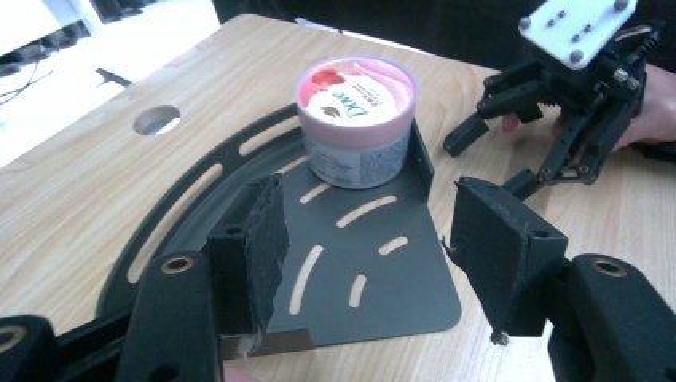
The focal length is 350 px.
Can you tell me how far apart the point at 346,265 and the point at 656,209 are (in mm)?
251

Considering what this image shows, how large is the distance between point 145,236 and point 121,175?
0.384ft

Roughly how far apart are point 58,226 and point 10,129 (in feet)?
4.970

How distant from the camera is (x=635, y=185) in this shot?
0.952ft

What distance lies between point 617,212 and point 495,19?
100.1 centimetres

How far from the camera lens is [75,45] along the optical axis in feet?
5.774

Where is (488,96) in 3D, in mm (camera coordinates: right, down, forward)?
(129, -82, 297)

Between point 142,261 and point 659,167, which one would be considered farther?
point 659,167

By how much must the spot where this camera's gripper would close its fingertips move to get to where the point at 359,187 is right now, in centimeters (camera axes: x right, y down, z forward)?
(0.8, -1.1, 18.1)

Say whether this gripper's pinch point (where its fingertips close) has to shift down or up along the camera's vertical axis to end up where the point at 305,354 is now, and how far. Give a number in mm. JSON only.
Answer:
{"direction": "down", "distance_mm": 95}

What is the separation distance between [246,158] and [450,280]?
0.658ft

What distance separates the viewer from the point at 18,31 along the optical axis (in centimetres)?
138.3

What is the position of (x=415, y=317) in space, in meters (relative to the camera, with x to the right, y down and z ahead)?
(0.050, 0.083, 0.226)

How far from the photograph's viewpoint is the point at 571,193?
28.8 cm

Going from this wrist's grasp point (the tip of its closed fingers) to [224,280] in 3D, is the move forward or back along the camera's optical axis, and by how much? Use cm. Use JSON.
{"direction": "back", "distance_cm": 3.9}

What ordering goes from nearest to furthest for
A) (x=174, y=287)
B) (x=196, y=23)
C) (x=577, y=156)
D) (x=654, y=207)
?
1. (x=174, y=287)
2. (x=577, y=156)
3. (x=654, y=207)
4. (x=196, y=23)

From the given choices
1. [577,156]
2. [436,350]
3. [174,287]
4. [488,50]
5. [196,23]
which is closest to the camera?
[174,287]

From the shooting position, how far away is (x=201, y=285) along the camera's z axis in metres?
0.062

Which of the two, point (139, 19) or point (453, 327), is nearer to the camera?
point (453, 327)

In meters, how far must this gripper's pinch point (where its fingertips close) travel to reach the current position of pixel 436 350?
0.146

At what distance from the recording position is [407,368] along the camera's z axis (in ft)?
0.686

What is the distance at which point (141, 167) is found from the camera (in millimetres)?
329

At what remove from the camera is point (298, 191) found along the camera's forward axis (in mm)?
299

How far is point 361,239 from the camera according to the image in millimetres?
267

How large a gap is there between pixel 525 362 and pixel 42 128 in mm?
1741

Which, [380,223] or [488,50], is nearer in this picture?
[380,223]

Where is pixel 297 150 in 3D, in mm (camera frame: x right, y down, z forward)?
(-39, -39, 330)
